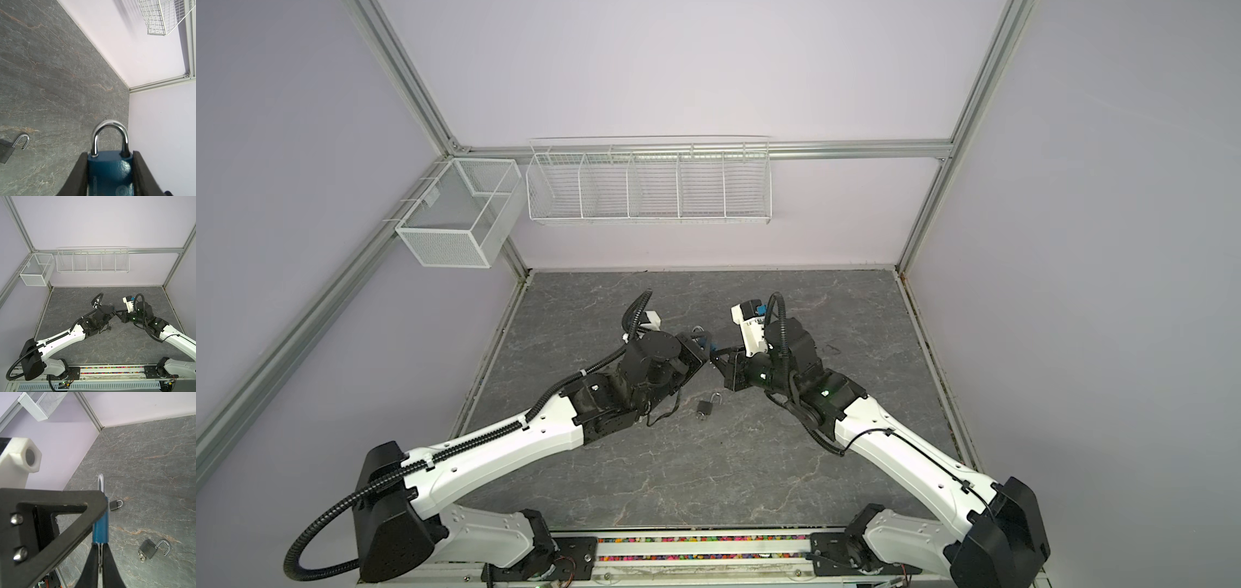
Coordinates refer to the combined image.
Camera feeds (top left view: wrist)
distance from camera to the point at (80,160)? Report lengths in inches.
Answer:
3.3 inches, roughly.
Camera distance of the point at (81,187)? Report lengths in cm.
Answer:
It's roughly 7.0 centimetres from the lens.
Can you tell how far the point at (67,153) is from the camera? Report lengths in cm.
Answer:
It's roughly 34.5 centimetres from the lens.
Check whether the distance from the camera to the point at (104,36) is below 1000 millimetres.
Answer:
Yes.
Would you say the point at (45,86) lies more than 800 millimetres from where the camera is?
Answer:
No.
